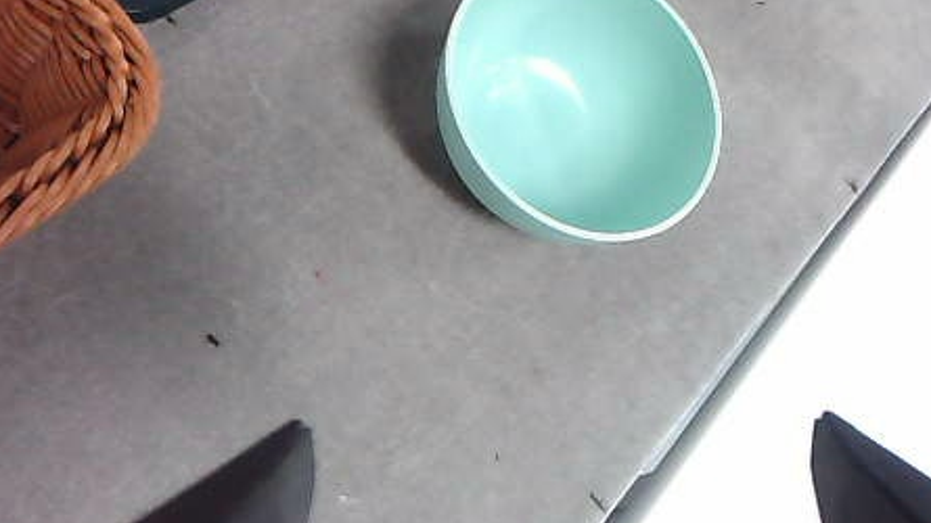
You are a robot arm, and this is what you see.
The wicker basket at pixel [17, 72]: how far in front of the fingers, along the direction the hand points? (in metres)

0.195m or so.

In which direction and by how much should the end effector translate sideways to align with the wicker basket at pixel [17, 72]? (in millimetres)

Around 175mm to the left.

